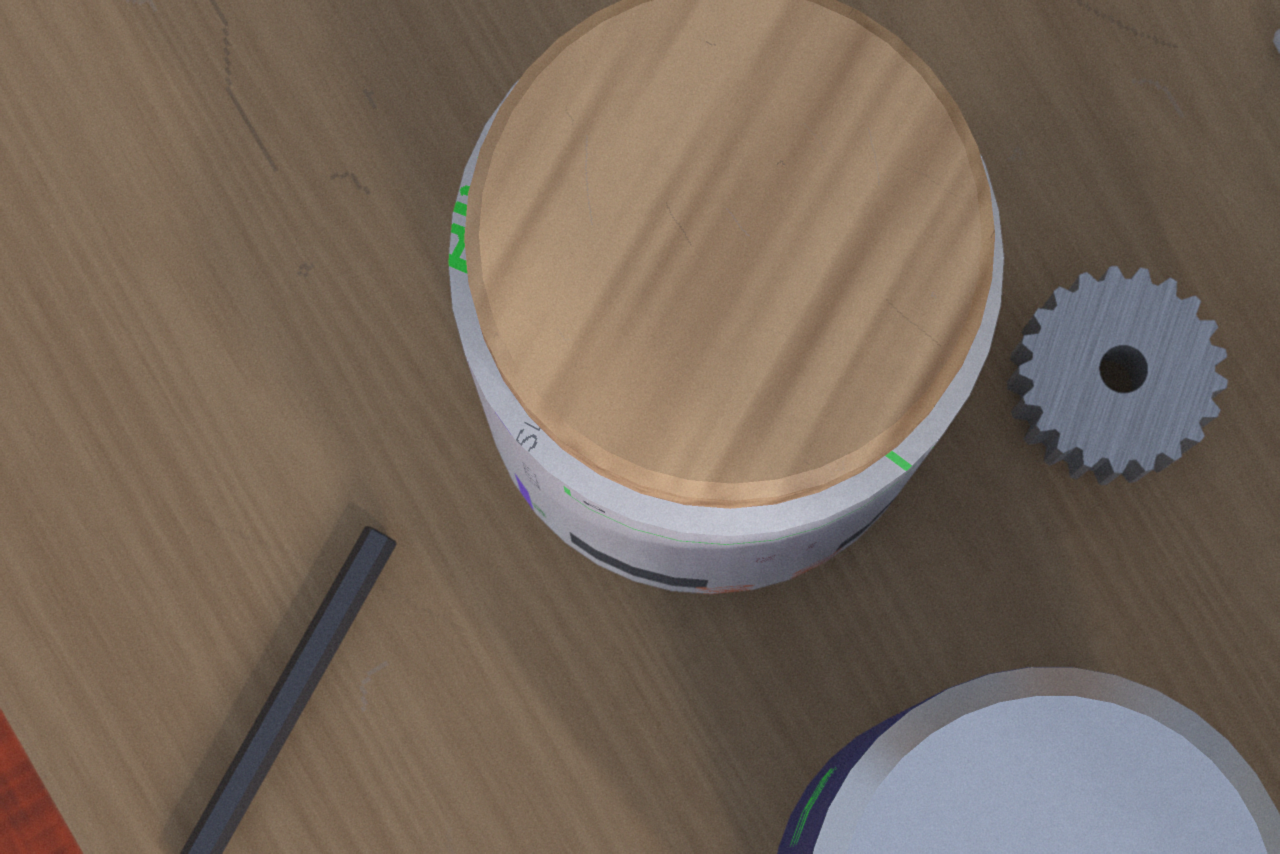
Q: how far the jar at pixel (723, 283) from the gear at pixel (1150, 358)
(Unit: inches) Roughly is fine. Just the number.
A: 5
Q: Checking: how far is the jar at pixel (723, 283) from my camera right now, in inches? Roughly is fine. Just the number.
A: 18
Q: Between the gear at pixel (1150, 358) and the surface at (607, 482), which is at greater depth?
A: gear at pixel (1150, 358)
